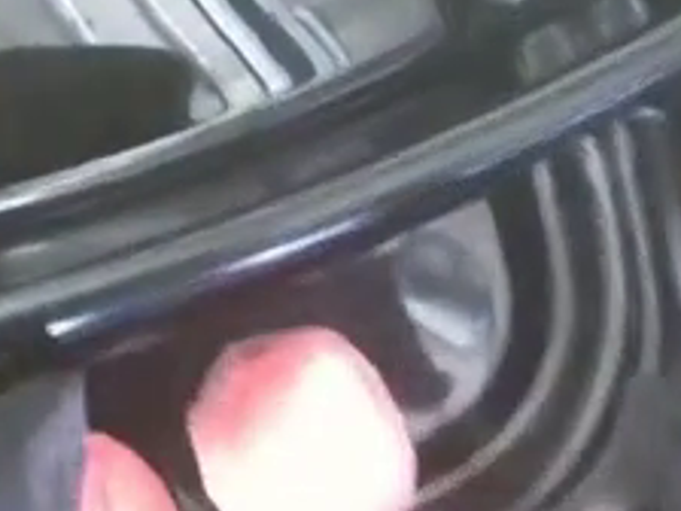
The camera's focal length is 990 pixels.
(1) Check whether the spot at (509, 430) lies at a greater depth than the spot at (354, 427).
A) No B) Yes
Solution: B)
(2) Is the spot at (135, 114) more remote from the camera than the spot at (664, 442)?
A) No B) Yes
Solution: B)
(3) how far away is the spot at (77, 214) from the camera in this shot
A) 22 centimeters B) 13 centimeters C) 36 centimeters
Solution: B)
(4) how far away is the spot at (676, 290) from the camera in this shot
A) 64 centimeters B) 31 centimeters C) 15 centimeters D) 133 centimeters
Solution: C)
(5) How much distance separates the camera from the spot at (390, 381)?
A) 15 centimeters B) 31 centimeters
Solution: A)
